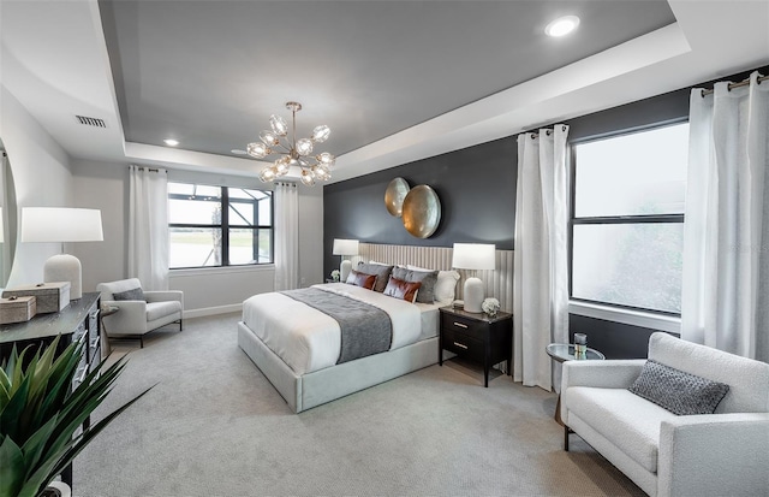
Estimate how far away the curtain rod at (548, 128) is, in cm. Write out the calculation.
Endpoints: (527, 131), (569, 127)
Physical span ≈ 40.5 cm
Apparent span = √((569 − 527)² + (131 − 127)²) = 42 px
Focal length ≈ 330 px
Distance = focal length × physical span ÷ apparent span = 330 × 40.5 ÷ 42 = 318.2 cm
